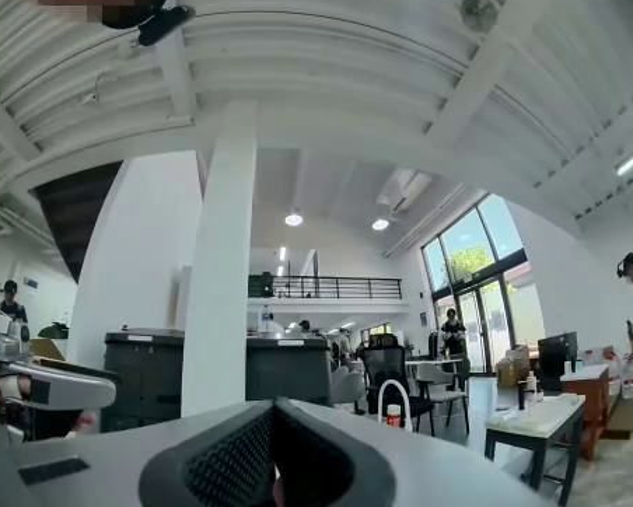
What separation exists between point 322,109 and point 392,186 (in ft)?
15.900

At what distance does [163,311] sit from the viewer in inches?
64.79

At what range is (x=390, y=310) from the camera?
6920 mm

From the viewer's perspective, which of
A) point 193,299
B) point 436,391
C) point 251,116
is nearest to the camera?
point 193,299

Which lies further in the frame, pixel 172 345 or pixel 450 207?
pixel 450 207

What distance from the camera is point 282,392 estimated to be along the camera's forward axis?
857 mm

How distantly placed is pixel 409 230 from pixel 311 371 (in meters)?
6.712

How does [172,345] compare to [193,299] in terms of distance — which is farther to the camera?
[172,345]

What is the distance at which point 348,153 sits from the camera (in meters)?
1.603

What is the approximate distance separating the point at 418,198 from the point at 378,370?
5.764 metres

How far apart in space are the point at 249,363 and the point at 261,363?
2.13 inches

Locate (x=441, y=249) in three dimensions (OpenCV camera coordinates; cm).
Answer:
(384.9, -21.6, 633.1)

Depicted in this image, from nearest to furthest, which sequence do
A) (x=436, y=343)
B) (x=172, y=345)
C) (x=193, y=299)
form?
(x=193, y=299), (x=172, y=345), (x=436, y=343)

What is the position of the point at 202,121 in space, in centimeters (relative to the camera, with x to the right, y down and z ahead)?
(-71.8, -93.5, 123.7)

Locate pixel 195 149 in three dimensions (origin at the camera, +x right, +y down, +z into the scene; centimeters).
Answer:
(-82.9, -79.4, 134.3)

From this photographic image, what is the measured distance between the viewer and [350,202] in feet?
22.475

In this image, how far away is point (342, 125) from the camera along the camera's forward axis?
1.462 metres

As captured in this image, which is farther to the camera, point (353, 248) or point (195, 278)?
point (353, 248)

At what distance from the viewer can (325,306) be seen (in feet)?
21.692

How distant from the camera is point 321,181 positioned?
19.923 ft

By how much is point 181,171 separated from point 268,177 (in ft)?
12.871

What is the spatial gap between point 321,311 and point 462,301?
4112 millimetres

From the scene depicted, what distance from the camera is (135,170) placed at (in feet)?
4.115
